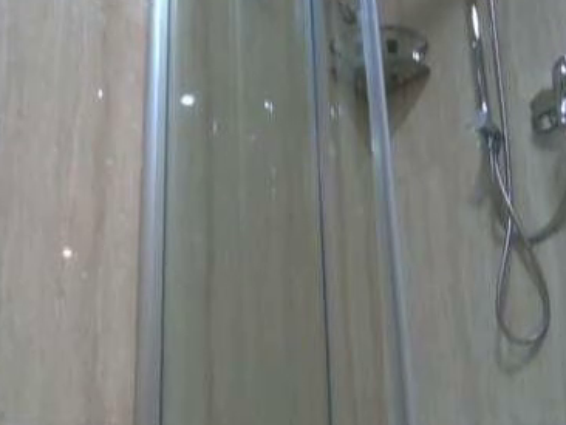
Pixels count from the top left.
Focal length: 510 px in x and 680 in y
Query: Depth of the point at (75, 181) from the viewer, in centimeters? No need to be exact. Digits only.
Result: 84
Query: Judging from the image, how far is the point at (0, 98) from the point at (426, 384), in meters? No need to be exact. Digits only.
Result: 1.16
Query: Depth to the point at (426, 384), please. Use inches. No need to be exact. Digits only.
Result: 55
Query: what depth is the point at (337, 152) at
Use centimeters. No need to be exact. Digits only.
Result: 71
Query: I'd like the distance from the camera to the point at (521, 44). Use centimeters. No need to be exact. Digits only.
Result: 145
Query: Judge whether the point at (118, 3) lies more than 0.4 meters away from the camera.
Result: Yes
